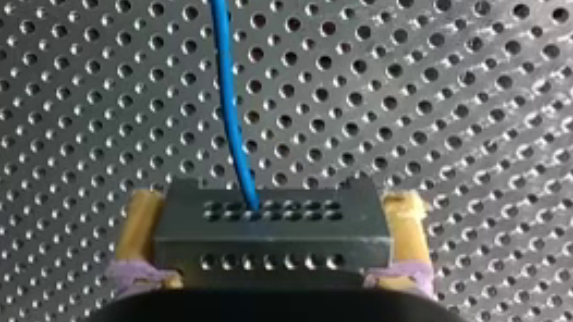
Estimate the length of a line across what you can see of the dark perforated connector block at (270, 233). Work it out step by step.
True size ≈ 4.1 cm
Edges: (155, 233), (388, 233)
Size in pixels = 388 - 155 = 233 px
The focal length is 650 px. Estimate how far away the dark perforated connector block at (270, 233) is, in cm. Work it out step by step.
Depth = focal length · true size / size in pixels = 650 · 4.1 / 233 = 11.4 cm
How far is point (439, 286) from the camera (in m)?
0.42
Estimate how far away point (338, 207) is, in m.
0.12
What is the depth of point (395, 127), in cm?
38.7
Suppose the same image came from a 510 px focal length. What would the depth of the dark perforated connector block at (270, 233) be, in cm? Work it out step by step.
Depth = focal length · true size / size in pixels = 510 · 4.1 / 233 = 9.0 cm
